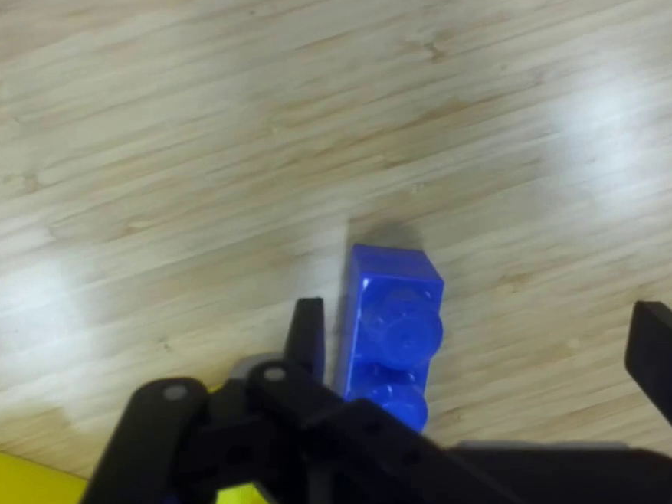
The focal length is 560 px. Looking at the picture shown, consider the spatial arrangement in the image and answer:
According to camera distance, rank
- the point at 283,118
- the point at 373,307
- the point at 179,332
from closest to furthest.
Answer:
1. the point at 373,307
2. the point at 283,118
3. the point at 179,332

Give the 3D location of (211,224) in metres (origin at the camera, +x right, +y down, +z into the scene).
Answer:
(-0.051, -0.012, 0.236)

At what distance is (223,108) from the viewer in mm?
222

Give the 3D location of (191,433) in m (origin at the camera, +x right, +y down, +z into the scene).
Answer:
(-0.025, 0.032, 0.101)

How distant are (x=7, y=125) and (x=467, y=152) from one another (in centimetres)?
17.8

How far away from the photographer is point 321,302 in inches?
5.89

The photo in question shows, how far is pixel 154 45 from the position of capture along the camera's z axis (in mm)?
214

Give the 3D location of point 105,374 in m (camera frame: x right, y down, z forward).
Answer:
(-0.101, 0.054, 0.254)

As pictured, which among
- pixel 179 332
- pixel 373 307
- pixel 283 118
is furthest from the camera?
pixel 179 332

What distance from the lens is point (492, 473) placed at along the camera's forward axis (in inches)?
3.35

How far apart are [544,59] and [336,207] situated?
0.103 metres

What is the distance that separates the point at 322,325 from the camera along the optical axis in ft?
0.469

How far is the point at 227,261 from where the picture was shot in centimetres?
24.1

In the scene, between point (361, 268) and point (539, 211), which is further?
point (539, 211)

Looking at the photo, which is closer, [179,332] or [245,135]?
[245,135]

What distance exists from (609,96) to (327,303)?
0.481ft

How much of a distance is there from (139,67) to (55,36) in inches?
1.19

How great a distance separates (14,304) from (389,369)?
158 mm

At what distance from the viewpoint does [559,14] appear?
8.38 inches

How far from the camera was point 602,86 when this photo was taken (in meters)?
0.223

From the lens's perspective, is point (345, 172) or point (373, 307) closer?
point (373, 307)

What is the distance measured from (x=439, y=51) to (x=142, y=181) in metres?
0.128

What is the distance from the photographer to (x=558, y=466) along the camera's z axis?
0.089 meters
